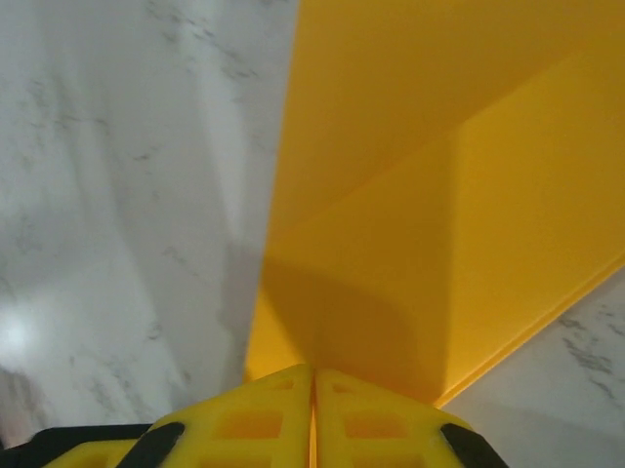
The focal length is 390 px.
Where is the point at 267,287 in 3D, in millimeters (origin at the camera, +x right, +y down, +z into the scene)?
(-12, 13, 104)

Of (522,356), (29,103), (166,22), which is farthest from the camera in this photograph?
(29,103)

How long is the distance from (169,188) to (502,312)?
11.8cm

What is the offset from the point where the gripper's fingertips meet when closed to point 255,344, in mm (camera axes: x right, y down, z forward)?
(-17, -5, 16)

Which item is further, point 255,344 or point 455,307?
point 255,344

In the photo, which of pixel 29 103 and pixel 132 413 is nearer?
pixel 132 413

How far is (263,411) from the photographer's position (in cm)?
7.0

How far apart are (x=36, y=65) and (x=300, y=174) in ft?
0.75

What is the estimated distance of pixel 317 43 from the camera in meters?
0.09

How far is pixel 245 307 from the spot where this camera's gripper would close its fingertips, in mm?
35

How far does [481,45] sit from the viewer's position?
0.07 m

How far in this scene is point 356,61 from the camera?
0.08 meters

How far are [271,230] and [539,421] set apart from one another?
7.1 centimetres

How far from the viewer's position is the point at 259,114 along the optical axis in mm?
107

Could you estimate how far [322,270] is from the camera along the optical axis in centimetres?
9.1

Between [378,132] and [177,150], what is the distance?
8.3 cm

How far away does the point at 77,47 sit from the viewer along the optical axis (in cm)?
18.7

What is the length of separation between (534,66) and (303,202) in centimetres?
5.4

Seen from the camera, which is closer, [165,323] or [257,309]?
[257,309]

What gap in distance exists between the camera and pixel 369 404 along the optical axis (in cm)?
7.1

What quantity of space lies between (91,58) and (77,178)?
0.06 metres

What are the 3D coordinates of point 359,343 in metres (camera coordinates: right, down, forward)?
(0.011, 0.024, 0.085)

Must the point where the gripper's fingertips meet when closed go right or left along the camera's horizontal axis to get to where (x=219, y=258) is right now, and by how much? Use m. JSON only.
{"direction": "left", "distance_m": 0.031}

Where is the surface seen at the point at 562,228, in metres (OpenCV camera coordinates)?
(0.040, -0.001, 0.060)

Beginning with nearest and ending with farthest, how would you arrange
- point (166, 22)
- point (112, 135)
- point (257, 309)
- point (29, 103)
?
1. point (257, 309)
2. point (166, 22)
3. point (112, 135)
4. point (29, 103)

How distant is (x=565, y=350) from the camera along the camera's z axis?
63mm

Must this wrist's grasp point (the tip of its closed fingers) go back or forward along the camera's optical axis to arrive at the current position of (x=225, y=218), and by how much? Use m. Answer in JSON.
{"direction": "forward", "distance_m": 0.027}
